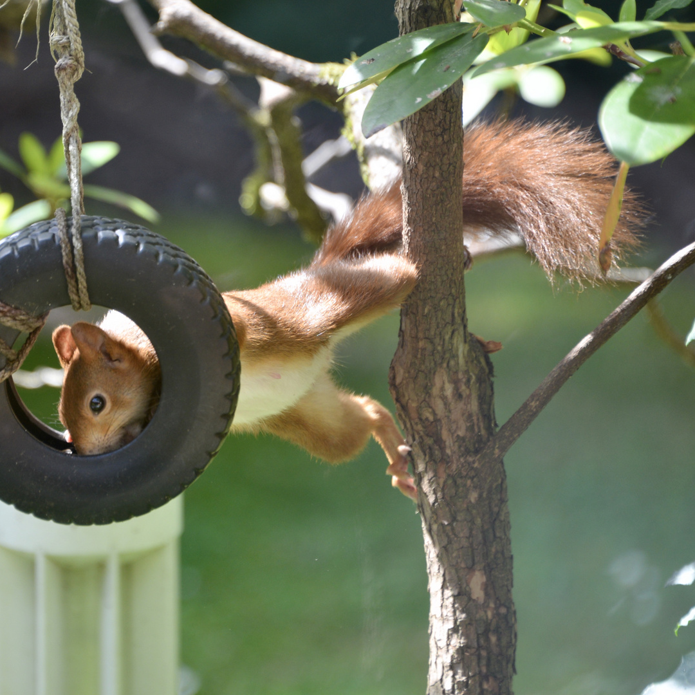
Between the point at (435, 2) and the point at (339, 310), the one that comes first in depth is the point at (435, 2).
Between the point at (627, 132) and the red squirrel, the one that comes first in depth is the point at (627, 132).
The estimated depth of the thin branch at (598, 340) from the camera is 60.3 centimetres.
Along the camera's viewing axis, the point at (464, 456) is 64.4 centimetres out.
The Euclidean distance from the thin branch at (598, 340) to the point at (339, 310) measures 16.2 centimetres.
